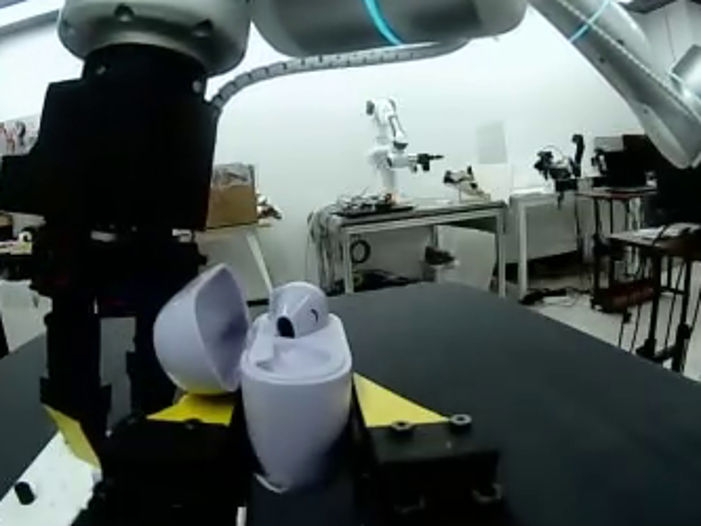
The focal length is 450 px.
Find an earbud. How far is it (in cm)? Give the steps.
Location: (299, 308)
Edge pixels: (270, 310), (327, 310)
Span in pixels = 327 - 270 = 57 px
Physical span ≈ 1.4 cm
Depth = focal length * physical span / span in pixels = 450 * 1.4 / 57 = 11.1 cm
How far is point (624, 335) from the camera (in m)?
1.879
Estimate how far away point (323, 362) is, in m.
0.096
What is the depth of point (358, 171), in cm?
312.6
